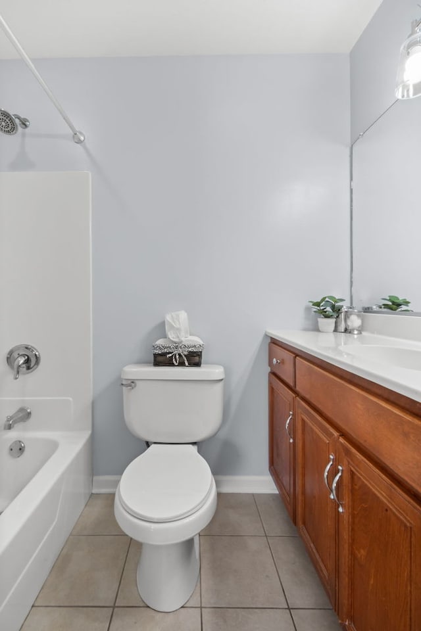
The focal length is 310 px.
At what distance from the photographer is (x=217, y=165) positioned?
1668mm

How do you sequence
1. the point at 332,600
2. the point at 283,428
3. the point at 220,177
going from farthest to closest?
the point at 220,177
the point at 283,428
the point at 332,600

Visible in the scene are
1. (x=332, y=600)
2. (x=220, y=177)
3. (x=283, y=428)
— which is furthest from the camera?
(x=220, y=177)

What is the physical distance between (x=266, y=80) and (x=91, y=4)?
90 cm

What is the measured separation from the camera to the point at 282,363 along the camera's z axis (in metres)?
1.42

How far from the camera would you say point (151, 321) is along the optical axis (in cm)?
168

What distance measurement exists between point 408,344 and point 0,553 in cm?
154

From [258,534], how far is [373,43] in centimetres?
236

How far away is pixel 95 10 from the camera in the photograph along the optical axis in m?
1.42

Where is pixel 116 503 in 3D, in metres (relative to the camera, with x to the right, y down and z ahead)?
(-0.31, 0.61, 1.00)

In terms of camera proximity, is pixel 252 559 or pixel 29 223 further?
pixel 29 223

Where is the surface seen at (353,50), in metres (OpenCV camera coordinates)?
(0.76, -1.41, 1.63)

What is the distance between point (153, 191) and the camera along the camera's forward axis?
167 cm

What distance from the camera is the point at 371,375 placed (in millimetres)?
706

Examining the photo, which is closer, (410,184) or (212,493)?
(212,493)

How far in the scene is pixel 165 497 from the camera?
0.98 m

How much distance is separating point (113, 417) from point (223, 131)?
5.49 ft

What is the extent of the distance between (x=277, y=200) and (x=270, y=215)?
9 cm

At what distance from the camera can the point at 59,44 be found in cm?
158

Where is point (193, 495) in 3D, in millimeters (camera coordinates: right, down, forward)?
(-54, 584, 992)

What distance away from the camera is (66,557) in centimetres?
126

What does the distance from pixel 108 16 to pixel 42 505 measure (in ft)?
7.02

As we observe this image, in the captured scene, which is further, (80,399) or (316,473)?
(80,399)
